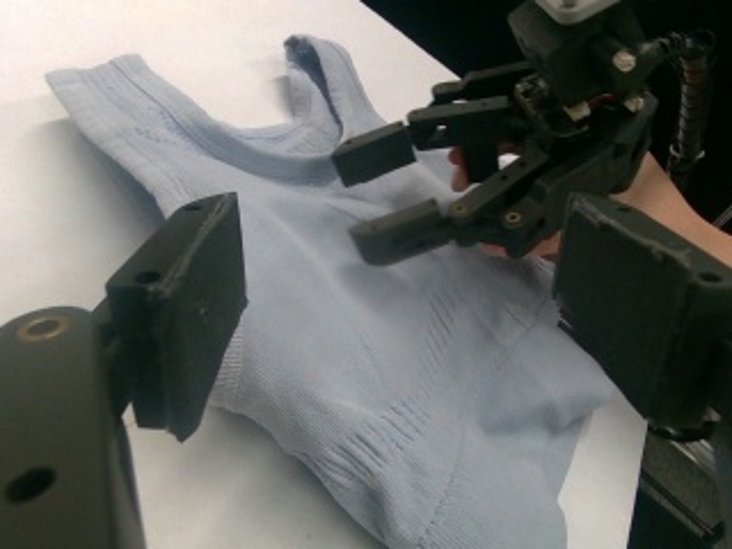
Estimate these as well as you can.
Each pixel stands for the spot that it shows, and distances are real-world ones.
Q1. Now find how far the spot at pixel (257, 467) is from the spot at pixel (630, 156). Reply in plain English.
A1. It's about 19.9cm.

Q2. Now find how far the spot at pixel (728, 337) is from the spot at pixel (726, 353). Reply in plain English.
A2. It's about 0.3cm.

Q3. Now find how far the spot at pixel (72, 261) is from the spot at pixel (385, 90). Reply in plain English.
A3. It's about 31.0cm.

Q4. Work out whether the spot at pixel (728, 337) or the spot at pixel (250, 129) is the more distant one. Reply in plain English.
A4. Probably the spot at pixel (250, 129).

Q5. how far away is the spot at pixel (385, 90) from the camera in this shot
Reply in plain English.
A5. 43.9cm.

Q6. Is the spot at pixel (726, 353) less than 5cm from the camera?
A6. Nope.

Q7. Estimate how far from the lens the spot at pixel (257, 467) is. Reply in plain English.
A7. Roughly 19.3cm from the viewpoint.

Q8. depth of the spot at pixel (72, 261)
Reply in plain English.
A8. 21.4cm or so.

